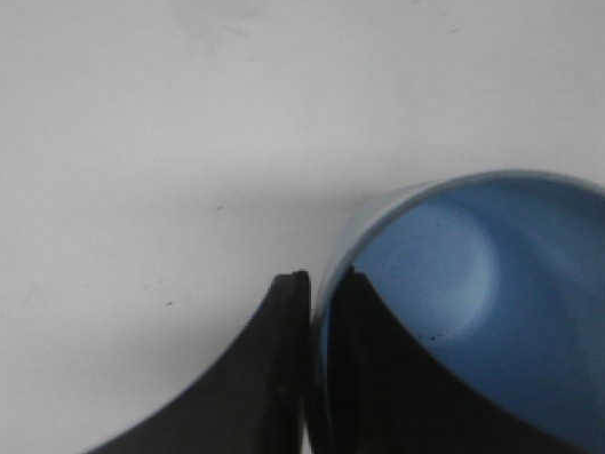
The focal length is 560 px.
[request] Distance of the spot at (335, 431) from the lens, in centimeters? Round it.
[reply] 10 centimeters
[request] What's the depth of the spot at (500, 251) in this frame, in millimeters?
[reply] 182 millimeters
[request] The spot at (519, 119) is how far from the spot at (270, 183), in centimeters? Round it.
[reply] 11 centimeters
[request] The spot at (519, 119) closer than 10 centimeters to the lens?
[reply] Nope
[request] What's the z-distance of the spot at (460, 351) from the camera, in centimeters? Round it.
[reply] 19 centimeters
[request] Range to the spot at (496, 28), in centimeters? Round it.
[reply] 24 centimeters
